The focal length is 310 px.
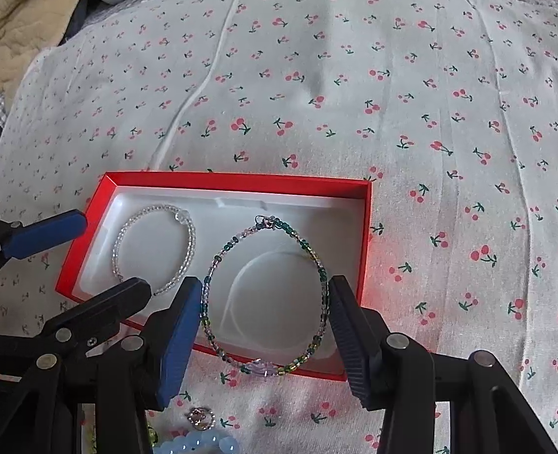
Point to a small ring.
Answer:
(201, 417)

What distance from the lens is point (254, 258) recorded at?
0.165m

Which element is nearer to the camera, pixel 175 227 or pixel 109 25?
pixel 175 227

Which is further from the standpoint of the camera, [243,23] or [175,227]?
[243,23]

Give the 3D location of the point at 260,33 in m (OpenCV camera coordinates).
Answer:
(-0.019, -0.213, 0.287)

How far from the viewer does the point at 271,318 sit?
148mm

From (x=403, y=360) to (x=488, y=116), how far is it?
239mm

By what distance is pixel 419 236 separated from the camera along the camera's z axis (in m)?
0.179

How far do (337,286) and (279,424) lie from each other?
100 mm

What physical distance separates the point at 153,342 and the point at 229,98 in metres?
0.241

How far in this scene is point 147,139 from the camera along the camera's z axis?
10.61 inches

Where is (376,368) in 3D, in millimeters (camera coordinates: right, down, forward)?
(26, 38, 73)

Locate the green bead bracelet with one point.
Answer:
[265, 298]

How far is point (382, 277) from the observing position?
176 millimetres

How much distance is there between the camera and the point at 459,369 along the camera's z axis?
6.9 cm

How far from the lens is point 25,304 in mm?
215

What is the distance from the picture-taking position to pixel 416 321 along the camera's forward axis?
0.158 m

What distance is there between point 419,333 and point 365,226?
76 mm
